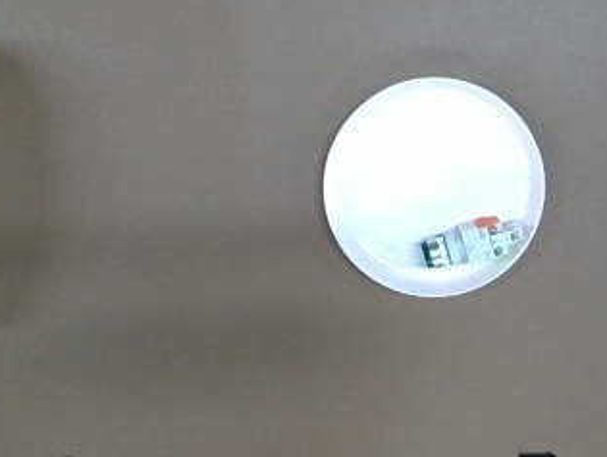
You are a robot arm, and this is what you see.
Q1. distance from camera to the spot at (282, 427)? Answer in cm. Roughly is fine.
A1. 69 cm.

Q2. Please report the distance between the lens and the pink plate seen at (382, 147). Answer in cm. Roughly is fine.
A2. 63 cm.

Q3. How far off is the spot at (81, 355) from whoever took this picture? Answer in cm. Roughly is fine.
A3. 70 cm.

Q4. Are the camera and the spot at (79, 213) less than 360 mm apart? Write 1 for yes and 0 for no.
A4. 0

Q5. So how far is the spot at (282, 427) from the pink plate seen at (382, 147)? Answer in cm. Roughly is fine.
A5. 27 cm.

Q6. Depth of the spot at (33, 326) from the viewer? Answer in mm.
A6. 697 mm.

